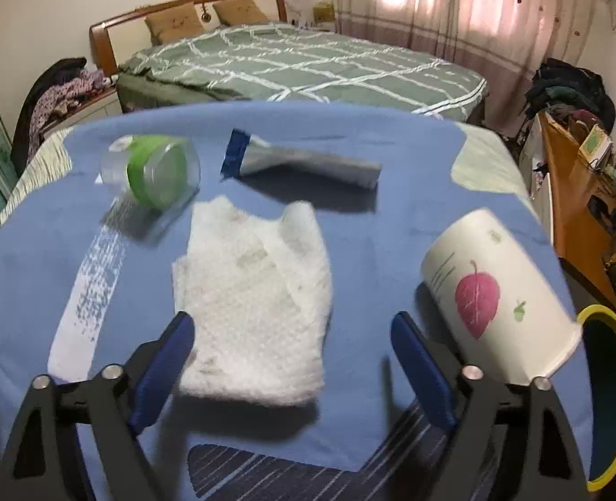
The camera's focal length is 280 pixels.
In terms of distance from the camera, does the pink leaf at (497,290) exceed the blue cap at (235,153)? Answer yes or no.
No.
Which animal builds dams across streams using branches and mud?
Beavers build dams across streams using branches and mud.
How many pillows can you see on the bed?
I can see two pillows on the bed.
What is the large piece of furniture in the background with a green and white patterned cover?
A bed
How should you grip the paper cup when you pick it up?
I should close my fingers gently around its sides so that I don't crush it.
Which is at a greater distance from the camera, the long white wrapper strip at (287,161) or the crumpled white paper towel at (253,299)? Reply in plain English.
My answer is the long white wrapper strip.
